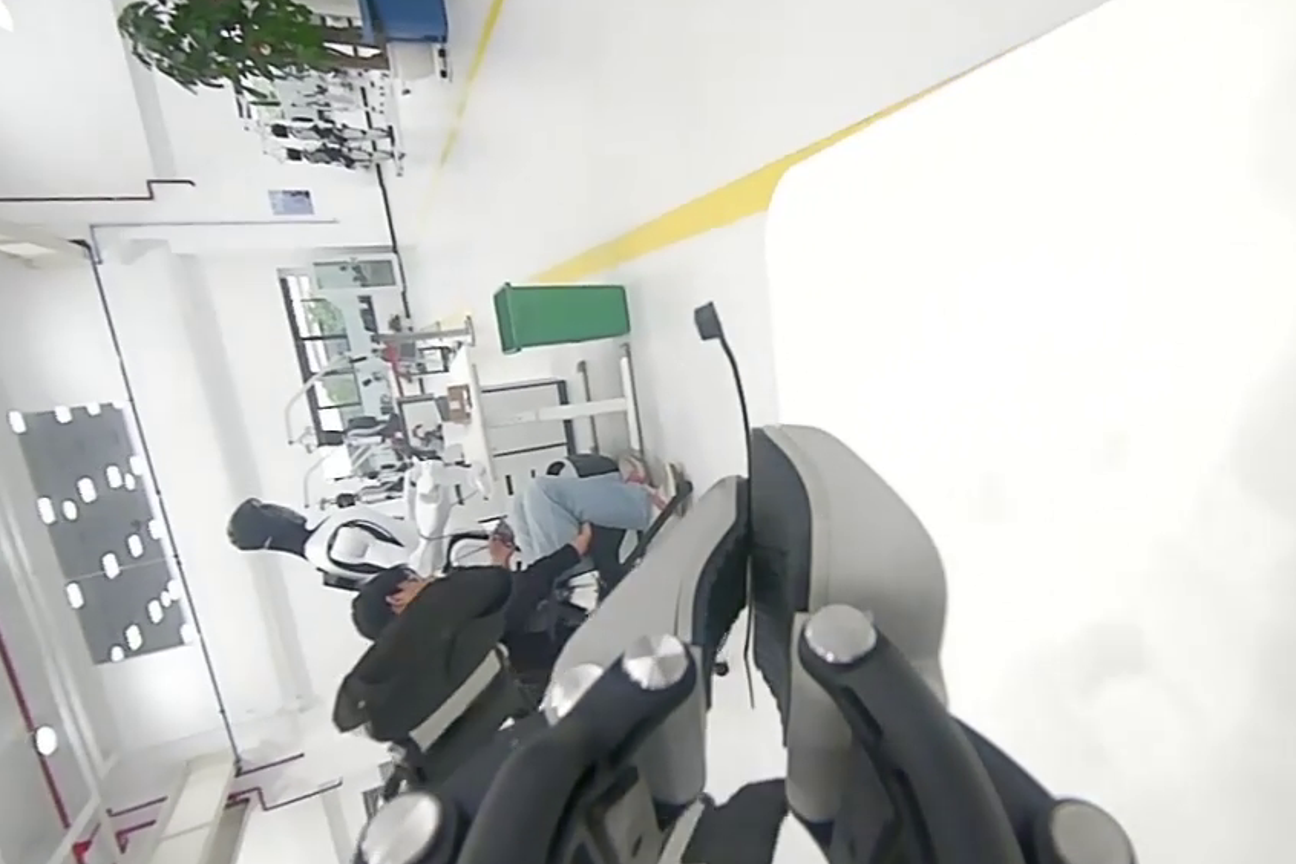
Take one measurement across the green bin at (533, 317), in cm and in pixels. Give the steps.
Physical size ≈ 46.2 cm
Edge pixels: (498, 320), (625, 301)
Size in pixels = √((625 - 498)² + (320 - 301)²) = 128 px
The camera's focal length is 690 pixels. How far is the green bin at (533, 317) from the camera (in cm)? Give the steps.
Distance = focal length · physical size / size in pixels = 690 · 46.2 / 128 = 249.0 cm
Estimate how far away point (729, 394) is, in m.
2.042
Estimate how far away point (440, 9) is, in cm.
432.2
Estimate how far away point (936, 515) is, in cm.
38.7
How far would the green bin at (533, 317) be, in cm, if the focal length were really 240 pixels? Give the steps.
Distance = focal length · physical size / size in pixels = 240 · 46.2 / 128 = 86.6 cm
